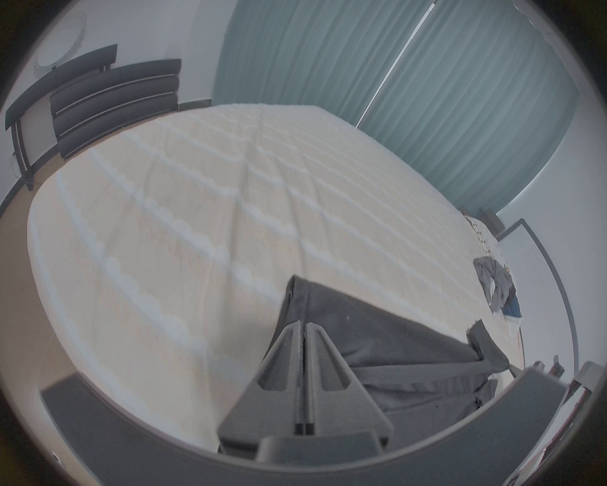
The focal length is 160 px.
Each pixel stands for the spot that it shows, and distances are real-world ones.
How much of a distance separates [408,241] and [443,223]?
1.385 feet

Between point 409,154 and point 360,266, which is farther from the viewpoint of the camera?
point 409,154

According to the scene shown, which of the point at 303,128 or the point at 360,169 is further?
the point at 303,128

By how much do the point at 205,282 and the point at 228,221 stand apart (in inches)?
2.94

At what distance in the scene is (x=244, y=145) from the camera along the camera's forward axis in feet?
0.92

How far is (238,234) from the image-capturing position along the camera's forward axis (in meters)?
0.17

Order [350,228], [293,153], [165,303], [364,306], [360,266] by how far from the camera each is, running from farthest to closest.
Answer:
[293,153] > [350,228] > [360,266] > [364,306] > [165,303]

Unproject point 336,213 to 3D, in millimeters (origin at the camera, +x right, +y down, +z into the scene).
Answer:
(55, -48, 261)

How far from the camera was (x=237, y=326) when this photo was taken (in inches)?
4.87

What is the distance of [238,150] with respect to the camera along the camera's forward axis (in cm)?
26.5

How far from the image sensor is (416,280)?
0.25 meters

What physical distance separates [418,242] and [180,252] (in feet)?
1.44

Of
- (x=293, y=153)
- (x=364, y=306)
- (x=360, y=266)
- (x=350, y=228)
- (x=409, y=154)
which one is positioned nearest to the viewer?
(x=364, y=306)

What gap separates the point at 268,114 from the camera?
0.47 metres

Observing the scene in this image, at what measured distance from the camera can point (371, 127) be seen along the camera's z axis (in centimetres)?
113.9

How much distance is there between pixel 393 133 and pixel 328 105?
605 mm

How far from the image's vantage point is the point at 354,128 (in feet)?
3.03

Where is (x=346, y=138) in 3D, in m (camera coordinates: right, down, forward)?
(0.194, -0.456, 0.627)

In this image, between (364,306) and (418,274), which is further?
(418,274)

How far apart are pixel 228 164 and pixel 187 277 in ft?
0.62

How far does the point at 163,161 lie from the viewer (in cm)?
18.4

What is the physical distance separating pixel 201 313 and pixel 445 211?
3.455 ft

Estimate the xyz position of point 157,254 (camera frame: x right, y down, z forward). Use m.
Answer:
(-0.138, 0.011, 0.124)
